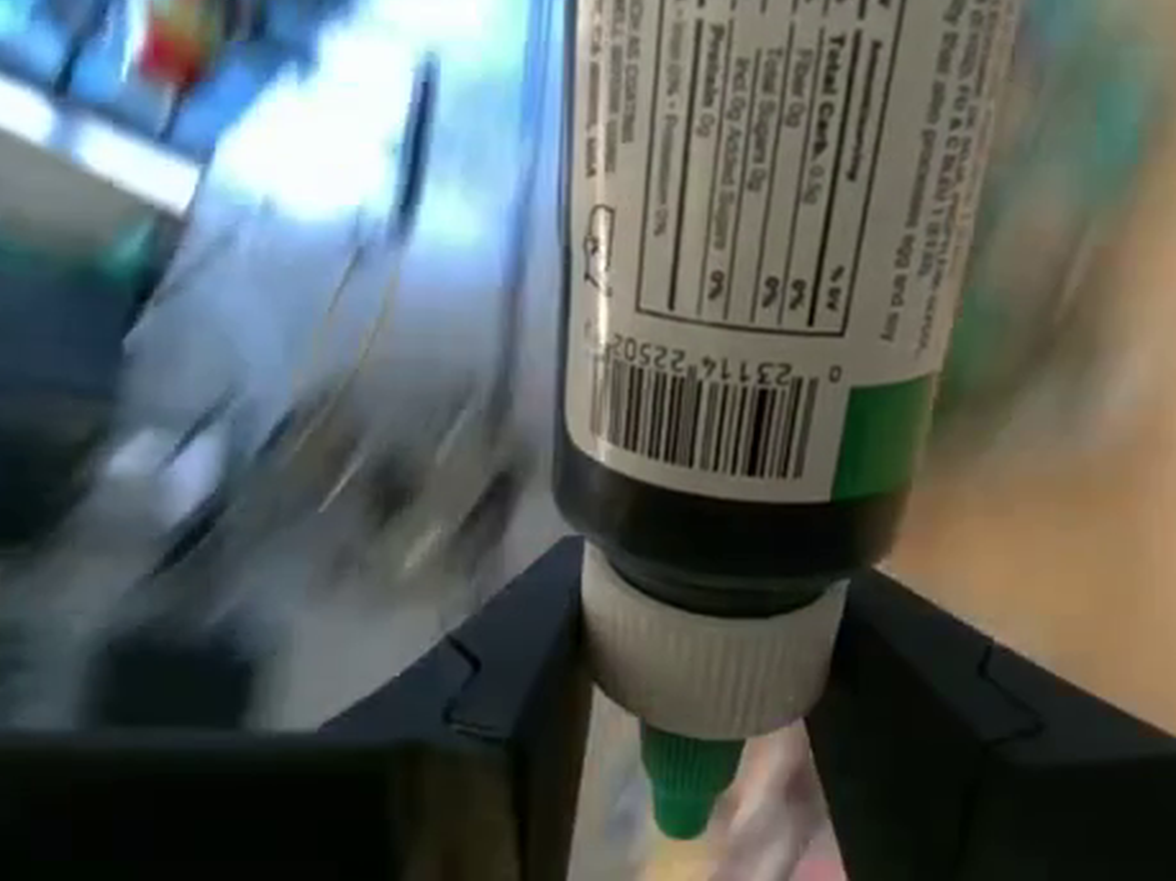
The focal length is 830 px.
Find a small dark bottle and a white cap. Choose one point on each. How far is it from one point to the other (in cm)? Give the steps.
Small dark bottle: pixel (772, 190), depth ≈ 6.2 cm
White cap: pixel (716, 664), depth ≈ 7.9 cm
Difference across the image ≈ 4.0 cm
Depth difference = 7.9 - 6.2 = 1.7 cm
Distance = √(difference across the image² + depth difference²) = √(4.0² + 1.7²) = 4.3 cm
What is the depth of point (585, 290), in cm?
7.1
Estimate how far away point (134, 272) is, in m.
3.329
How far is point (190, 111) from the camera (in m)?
3.204
